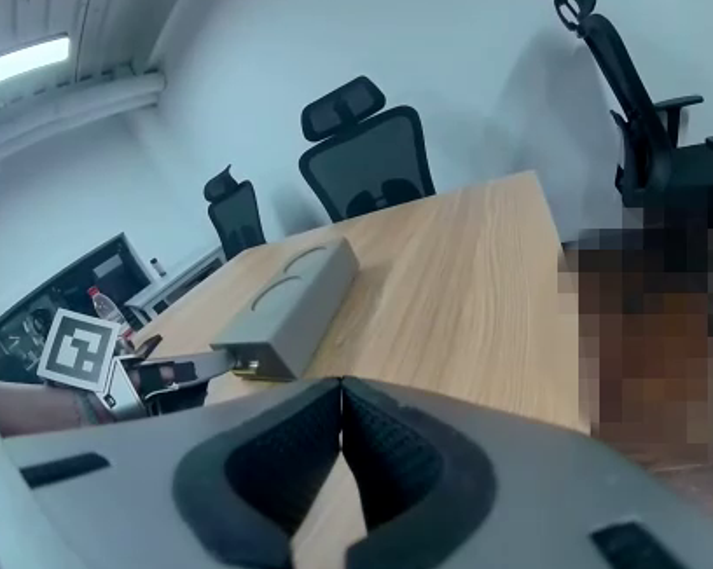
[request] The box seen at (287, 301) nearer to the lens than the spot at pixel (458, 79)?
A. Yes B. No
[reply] A. Yes
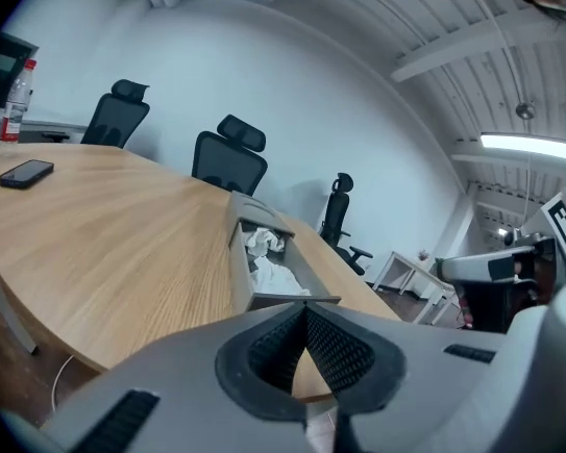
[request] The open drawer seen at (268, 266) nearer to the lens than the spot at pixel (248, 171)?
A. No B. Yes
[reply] B. Yes
